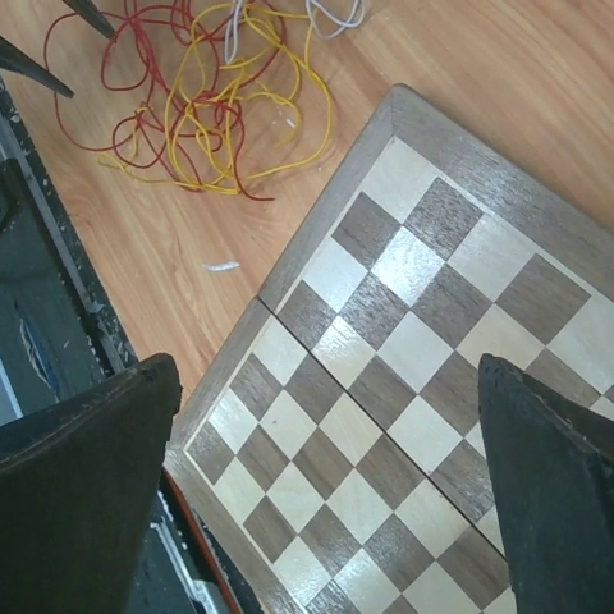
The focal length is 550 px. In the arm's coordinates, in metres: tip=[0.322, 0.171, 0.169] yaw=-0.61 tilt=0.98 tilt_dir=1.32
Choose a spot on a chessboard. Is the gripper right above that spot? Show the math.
Chessboard: pixel (445, 267)
Where the gripper would land: (462, 343)
Gap right in the picture ≈ -0.008 m
Gap up in the picture ≈ 0.037 m
Picture right, in the arm's axes = (cos(yaw), sin(yaw)) = (cos(-0.61), sin(-0.61)) = (0.820, -0.573)
Picture up, in the arm's axes = (-sin(yaw), cos(yaw)) = (0.573, 0.820)
Move = gap right × picture right + gap up × picture up = -0.008 × (0.820, -0.573) + 0.037 × (0.573, 0.820) = (0.015, 0.035) m
Target = tip + move = (0.322, 0.171) + (0.015, 0.035) = (0.337, 0.206) m
Length of the move = √(0.015² + 0.035²) = 0.038 m
Lined up (within 0.02 m)? 0.038 ≥ 0.02, so no
